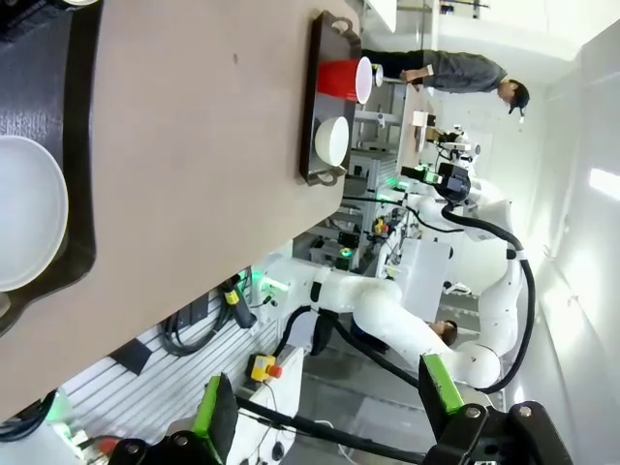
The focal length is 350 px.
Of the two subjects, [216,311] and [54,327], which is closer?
[54,327]

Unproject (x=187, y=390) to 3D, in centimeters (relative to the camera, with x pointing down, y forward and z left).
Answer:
(39.1, 82.2, 29.9)

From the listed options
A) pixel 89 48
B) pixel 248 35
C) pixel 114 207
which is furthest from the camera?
pixel 248 35

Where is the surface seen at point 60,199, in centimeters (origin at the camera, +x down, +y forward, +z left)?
(-3.9, 28.0, 23.2)

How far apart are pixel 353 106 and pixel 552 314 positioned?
14.537ft

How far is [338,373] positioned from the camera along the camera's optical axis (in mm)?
3812

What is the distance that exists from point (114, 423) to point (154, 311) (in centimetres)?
38.6

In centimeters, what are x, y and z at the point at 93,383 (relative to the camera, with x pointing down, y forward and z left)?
(26.8, 53.9, 39.2)

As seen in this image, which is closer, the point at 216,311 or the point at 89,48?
the point at 89,48

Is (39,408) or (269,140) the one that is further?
(269,140)

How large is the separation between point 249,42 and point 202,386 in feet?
2.766

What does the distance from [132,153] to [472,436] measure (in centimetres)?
41.0

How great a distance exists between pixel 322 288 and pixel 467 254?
4.638m

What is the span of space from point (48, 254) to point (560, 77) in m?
6.213

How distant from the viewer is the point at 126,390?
623 millimetres

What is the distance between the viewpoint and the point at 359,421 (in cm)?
339.5

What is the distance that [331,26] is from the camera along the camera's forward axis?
0.709 meters

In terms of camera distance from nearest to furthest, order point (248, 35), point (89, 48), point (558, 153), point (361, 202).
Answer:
1. point (89, 48)
2. point (248, 35)
3. point (361, 202)
4. point (558, 153)

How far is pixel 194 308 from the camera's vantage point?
750 millimetres

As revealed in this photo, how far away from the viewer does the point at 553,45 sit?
3599 millimetres

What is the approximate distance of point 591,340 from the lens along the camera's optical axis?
2736mm

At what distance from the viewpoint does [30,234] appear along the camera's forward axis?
0.835 feet

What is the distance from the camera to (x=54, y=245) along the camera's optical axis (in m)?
0.277
